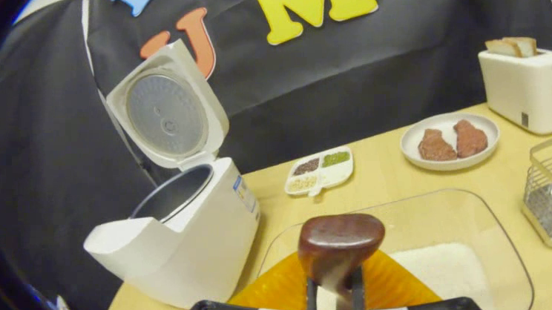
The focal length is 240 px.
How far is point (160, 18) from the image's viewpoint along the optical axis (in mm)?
643

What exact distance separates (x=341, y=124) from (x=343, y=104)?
2.86 inches

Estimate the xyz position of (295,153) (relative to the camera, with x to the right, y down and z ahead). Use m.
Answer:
(0.065, -0.004, 0.792)

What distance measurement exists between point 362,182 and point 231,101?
51.4cm

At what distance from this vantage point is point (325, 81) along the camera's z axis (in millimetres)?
658

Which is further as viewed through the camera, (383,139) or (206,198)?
(383,139)

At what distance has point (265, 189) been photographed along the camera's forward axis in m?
0.590

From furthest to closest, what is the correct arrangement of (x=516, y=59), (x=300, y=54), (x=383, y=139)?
(x=300, y=54) > (x=383, y=139) > (x=516, y=59)

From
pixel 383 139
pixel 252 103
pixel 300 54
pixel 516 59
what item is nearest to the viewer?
pixel 516 59

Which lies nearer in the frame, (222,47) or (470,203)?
(470,203)

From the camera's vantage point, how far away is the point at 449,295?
141mm

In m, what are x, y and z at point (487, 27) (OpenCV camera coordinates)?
(0.634, -0.479, 0.409)

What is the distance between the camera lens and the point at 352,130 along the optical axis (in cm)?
70.9

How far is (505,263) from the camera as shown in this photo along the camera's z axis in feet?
0.449

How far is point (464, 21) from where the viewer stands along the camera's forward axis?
43.5 cm

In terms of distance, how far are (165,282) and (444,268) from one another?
0.305 metres

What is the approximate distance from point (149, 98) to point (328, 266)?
43.1 centimetres

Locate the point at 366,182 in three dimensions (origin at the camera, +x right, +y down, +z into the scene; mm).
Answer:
(171, 62, 428)

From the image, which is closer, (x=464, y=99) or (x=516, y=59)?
(x=516, y=59)

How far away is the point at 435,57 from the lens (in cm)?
53.0

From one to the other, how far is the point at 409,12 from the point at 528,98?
45.6cm

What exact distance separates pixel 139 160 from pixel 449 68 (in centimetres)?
112.6

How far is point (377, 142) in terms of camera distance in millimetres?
553
